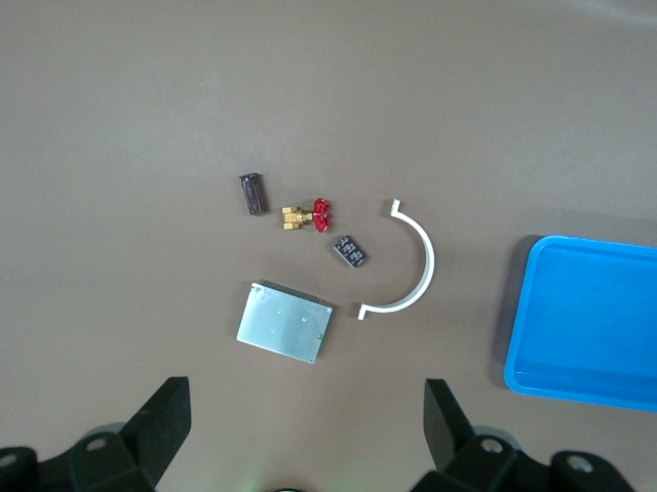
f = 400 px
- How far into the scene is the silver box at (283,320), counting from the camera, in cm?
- I'd estimate 62.3 centimetres.
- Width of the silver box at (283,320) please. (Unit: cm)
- Looks like 12.8 centimetres.
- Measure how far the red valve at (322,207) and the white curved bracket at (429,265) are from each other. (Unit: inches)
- approx 7.5 inches
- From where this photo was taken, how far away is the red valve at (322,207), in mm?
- 599 millimetres.
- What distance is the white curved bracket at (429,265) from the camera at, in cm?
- The depth is 62.2 centimetres.
